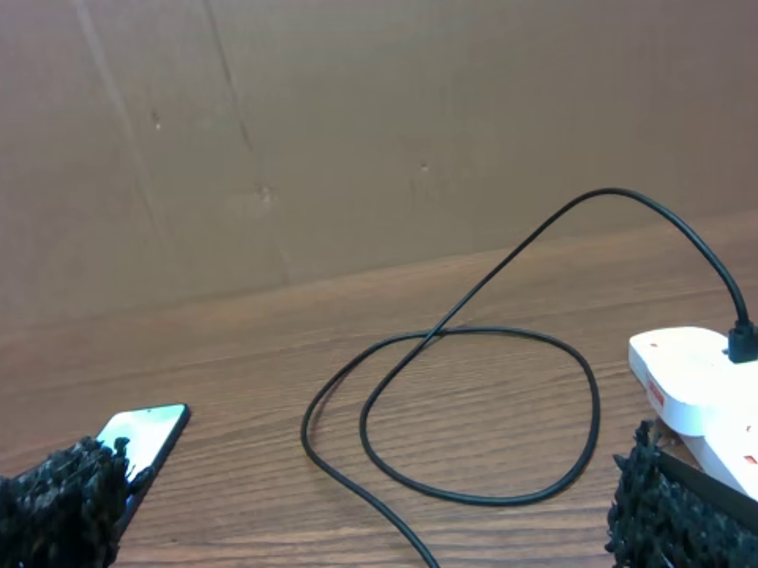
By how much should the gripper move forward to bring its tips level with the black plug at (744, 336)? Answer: 16.7 cm
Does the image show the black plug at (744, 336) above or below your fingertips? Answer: Above
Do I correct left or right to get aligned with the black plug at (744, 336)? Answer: Right
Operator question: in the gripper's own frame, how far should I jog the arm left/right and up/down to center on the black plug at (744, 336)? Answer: Right: 19.8 cm; down: 7.0 cm
